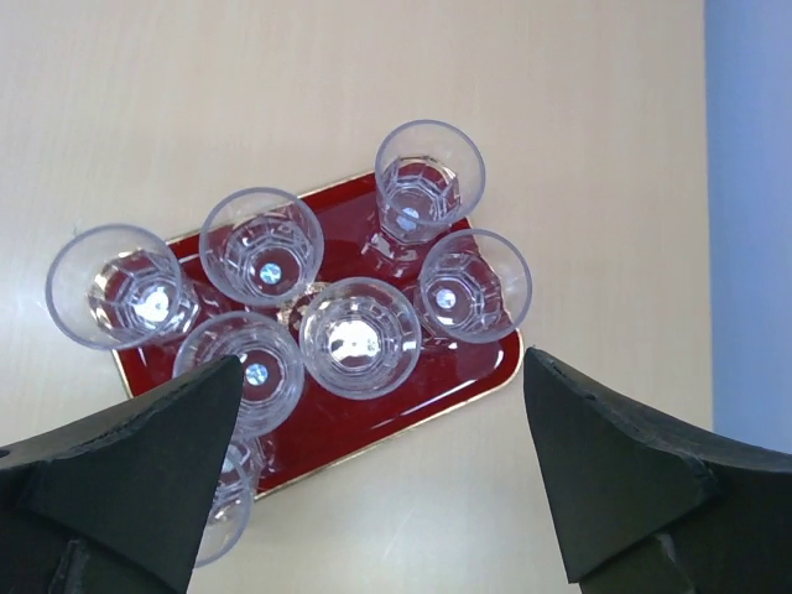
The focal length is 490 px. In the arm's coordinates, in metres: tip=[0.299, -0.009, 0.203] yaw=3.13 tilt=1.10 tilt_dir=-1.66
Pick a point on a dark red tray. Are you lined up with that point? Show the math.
Dark red tray: pixel (370, 425)
Going straight down, the gripper lands at: (356, 384)
Gap right in the picture: about 0.014 m
Gap up in the picture: about -0.023 m
Picture right, in the arm's axes = (cos(yaw), sin(yaw)) = (cos(3.13), sin(3.13)) = (-1.000, 0.012)
Picture up, in the arm's axes = (-sin(yaw), cos(yaw)) = (-0.012, -1.000)
Move = gap right * picture right + gap up * picture up = 0.014 * (-1.000, 0.012) + (-0.023) * (-0.012, -1.000) = (-0.014, 0.023) m
Target = tip + move = (0.299, -0.009) + (-0.014, 0.023) = (0.285, 0.014) m
Distance to move = sqrt((-0.014)^2 + 0.023^2) = 0.027 m
Lined up (within 0.02 m)? 0.027 >= 0.02, so no
